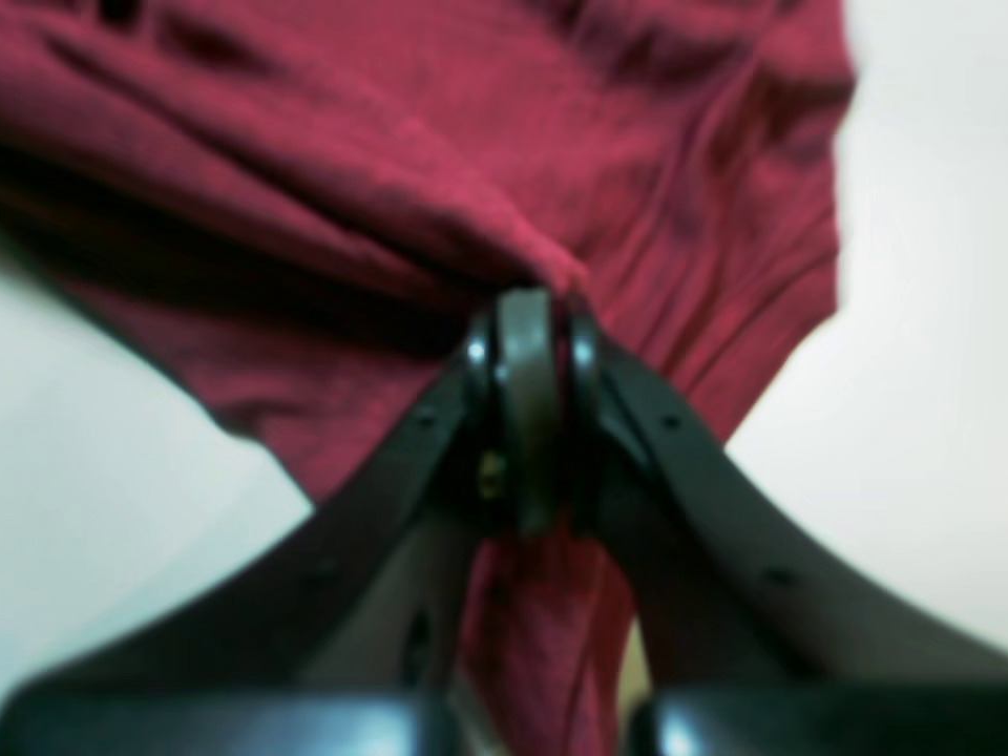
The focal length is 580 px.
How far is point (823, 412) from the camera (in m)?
0.17
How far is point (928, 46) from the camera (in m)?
0.20
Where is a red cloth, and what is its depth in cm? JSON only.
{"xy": [250, 213], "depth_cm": 12.9}
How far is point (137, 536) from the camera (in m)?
0.13
